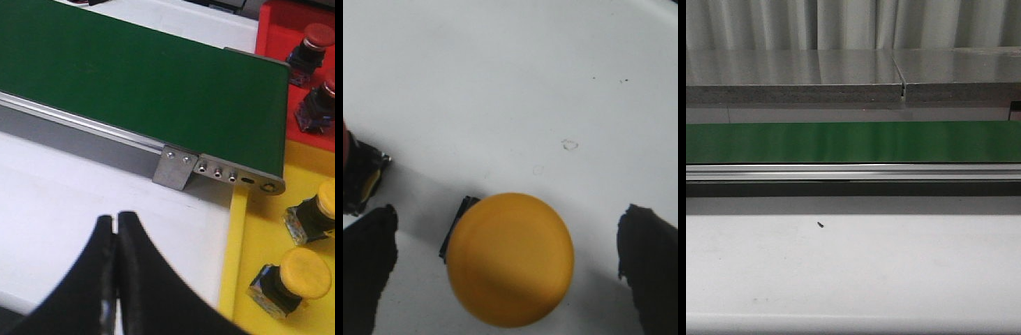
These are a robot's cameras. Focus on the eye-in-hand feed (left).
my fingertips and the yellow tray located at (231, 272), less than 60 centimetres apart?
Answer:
yes
